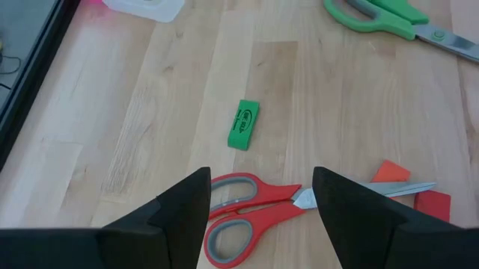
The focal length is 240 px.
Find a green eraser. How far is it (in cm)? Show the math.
Location: (243, 124)
Edge pixels: (236, 148), (250, 100)
Span in the image = √((250 - 236)² + (148 - 100)²) = 50 px
Real span ≈ 4.9 cm
Distance from the camera = focal length · real span / span in the image = 240 · 4.9 / 50 = 23.5 cm
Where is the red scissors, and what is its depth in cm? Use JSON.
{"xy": [251, 214], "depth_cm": 20.0}
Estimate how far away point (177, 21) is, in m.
0.312
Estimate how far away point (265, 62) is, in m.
0.258
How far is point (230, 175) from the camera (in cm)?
22.2
